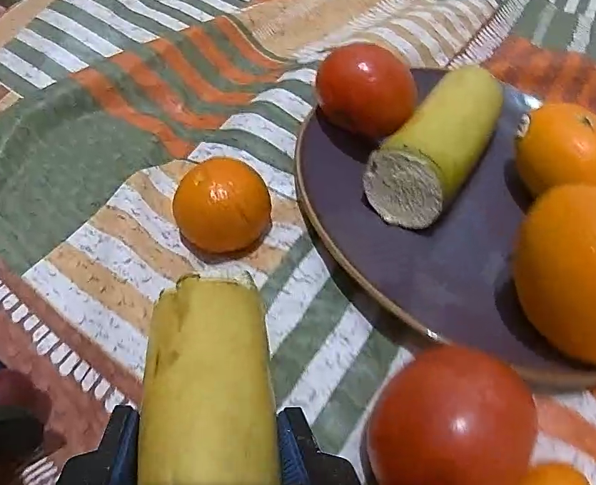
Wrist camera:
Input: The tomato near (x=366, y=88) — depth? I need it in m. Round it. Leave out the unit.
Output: 0.18
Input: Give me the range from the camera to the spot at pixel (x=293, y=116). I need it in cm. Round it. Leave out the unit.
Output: 22
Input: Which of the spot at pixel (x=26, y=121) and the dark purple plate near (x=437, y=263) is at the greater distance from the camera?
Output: spot at pixel (x=26, y=121)
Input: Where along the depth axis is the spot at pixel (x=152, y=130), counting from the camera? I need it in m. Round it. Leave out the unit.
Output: 0.22
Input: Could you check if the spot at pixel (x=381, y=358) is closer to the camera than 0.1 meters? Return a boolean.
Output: false
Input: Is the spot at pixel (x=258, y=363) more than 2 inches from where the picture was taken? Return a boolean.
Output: true
